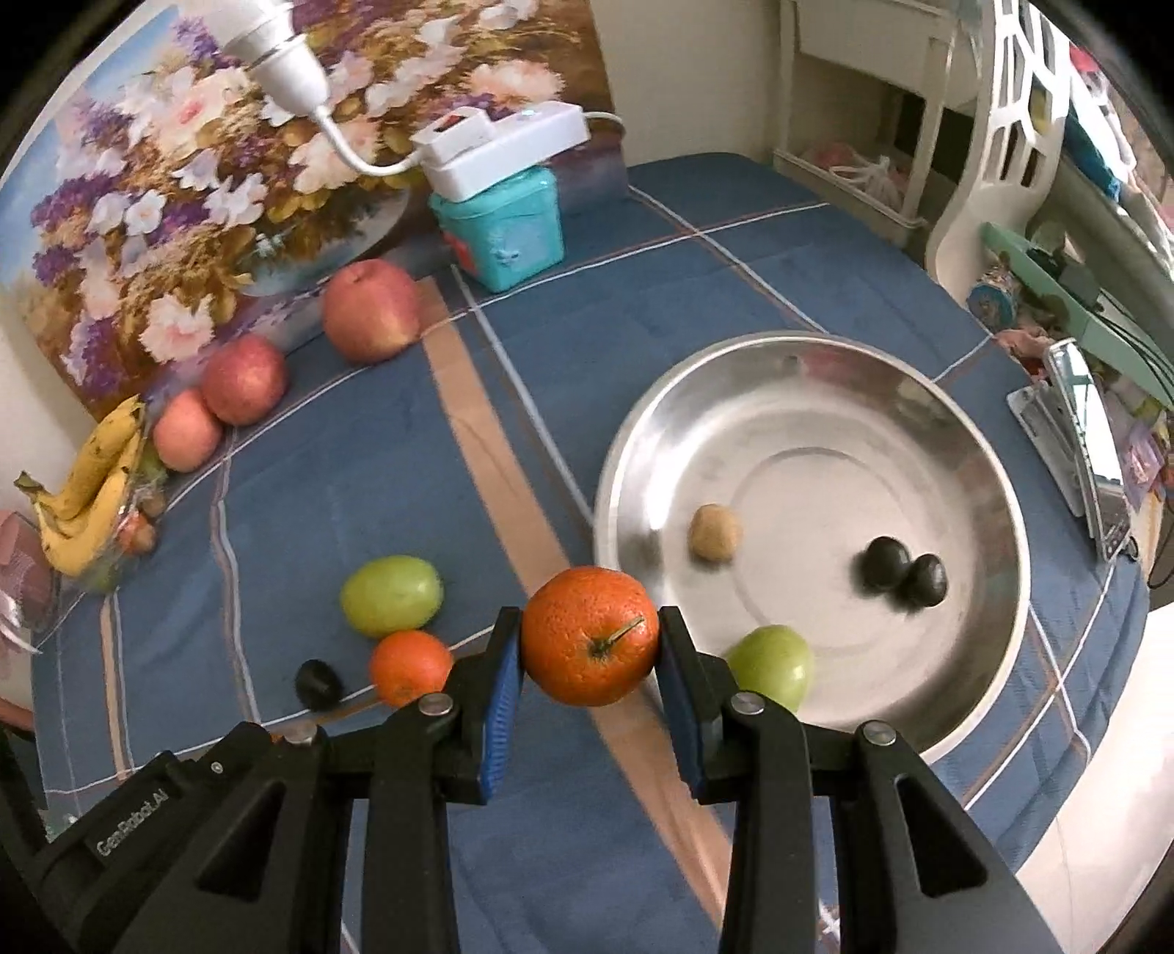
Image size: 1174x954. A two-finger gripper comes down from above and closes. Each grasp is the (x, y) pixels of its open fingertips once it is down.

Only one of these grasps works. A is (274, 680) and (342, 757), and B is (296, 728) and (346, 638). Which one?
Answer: B

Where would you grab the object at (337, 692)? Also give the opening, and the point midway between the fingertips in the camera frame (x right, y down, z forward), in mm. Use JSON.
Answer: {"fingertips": [[322, 732], [327, 643]], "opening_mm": 49, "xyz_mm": [-139, 98, 197]}

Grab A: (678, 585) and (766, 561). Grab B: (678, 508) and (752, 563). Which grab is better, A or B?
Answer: B

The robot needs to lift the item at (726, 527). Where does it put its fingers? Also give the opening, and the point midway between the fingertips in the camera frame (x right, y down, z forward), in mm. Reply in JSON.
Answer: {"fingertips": [[669, 520], [756, 555]], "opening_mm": 46, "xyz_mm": [61, 16, 210]}

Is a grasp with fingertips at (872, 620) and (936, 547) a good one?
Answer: Yes

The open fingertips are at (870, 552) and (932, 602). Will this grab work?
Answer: No

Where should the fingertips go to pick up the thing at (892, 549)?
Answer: [[895, 620], [907, 537]]

